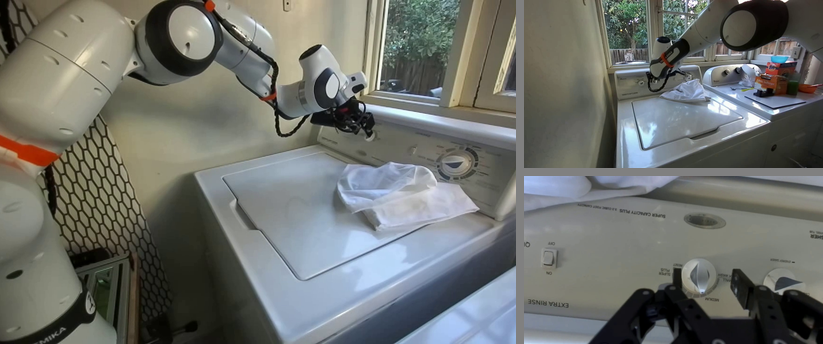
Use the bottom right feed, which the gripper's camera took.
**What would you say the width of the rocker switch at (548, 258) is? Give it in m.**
0.016m

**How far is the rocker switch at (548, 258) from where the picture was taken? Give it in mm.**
190mm

